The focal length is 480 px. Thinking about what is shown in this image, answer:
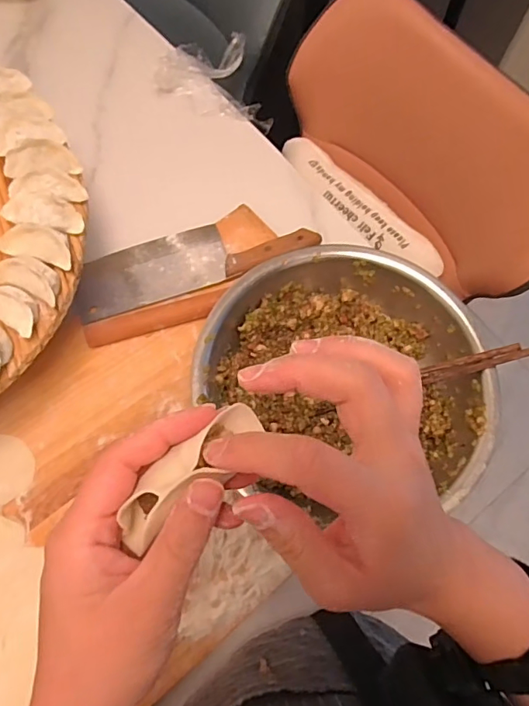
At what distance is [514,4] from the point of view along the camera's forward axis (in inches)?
50.74

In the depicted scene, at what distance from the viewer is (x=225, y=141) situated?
69.4 cm

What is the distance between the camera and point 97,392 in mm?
543

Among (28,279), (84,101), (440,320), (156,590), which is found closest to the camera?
(156,590)

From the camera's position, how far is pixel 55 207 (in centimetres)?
45.4

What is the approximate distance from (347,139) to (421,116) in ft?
0.39

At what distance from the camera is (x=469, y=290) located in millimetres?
678

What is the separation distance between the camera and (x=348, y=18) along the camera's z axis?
63.4 cm

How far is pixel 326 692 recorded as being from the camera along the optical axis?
0.34 m

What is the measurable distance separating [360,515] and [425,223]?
65.9cm

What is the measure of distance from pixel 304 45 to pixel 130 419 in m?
0.56

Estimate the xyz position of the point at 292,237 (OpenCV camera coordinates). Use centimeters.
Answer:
(3.3, -14.0, 58.7)

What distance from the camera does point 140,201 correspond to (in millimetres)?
658

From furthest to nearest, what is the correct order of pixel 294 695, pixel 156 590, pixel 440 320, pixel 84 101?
pixel 84 101
pixel 440 320
pixel 294 695
pixel 156 590

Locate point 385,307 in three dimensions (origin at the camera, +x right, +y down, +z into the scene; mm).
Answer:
(140, -53, 561)

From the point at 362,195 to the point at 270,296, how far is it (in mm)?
321

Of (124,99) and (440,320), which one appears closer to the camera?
(440,320)

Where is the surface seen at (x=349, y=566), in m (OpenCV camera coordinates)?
(0.035, 0.088, 0.198)

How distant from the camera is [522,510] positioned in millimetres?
1246

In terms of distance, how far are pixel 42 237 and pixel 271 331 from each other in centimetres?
24.6

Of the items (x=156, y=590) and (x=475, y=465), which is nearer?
(x=156, y=590)

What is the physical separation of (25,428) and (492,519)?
1.14 meters

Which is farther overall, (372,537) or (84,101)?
(84,101)
